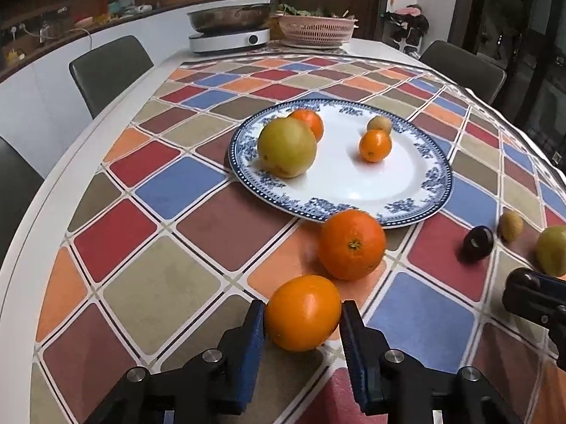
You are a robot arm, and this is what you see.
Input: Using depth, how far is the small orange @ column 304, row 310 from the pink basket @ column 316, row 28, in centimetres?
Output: The distance is about 73.3 cm.
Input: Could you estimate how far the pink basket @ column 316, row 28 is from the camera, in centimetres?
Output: 52.4 cm.
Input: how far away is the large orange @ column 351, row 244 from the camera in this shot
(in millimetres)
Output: It's roughly 138 mm from the lens.
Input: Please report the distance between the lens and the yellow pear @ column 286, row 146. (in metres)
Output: About 0.184 m.
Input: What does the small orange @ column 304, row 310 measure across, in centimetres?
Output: It's about 3.2 cm across.
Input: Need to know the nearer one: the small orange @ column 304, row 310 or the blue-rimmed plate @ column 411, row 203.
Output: Should be the small orange.
